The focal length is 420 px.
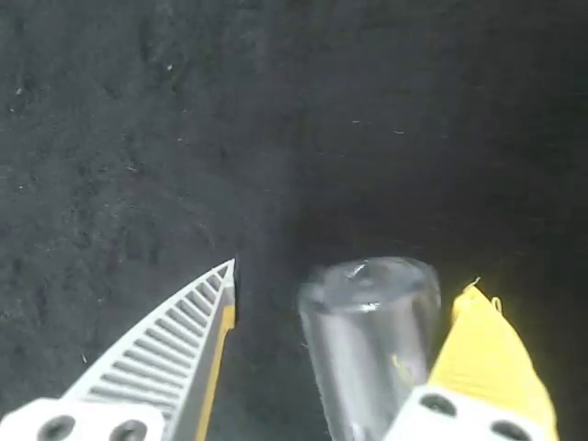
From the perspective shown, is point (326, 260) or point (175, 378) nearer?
point (175, 378)

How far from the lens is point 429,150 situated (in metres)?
0.139

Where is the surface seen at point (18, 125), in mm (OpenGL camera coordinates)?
(-94, 32, -149)

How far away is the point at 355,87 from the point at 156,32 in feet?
0.225

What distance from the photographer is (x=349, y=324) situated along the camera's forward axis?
0.107 metres

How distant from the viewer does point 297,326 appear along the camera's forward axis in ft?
0.496

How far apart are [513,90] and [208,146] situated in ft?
0.332

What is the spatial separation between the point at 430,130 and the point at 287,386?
4.09 inches

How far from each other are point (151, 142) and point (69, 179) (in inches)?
1.31

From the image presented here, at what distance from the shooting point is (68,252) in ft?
0.506

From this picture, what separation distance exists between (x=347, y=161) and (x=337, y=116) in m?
0.015

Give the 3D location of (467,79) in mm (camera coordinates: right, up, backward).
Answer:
(59, 44, -135)

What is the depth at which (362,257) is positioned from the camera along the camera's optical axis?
0.146m

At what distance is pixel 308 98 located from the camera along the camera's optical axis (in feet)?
0.457

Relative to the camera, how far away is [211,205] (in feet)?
0.482

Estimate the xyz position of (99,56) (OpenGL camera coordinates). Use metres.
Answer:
(-0.062, 0.054, -0.143)

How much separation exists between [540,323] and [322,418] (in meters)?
0.084

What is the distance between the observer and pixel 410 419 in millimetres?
72

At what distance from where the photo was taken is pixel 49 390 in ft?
0.536

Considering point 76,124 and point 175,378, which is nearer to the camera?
point 175,378

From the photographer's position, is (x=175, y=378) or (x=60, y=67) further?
(x=60, y=67)
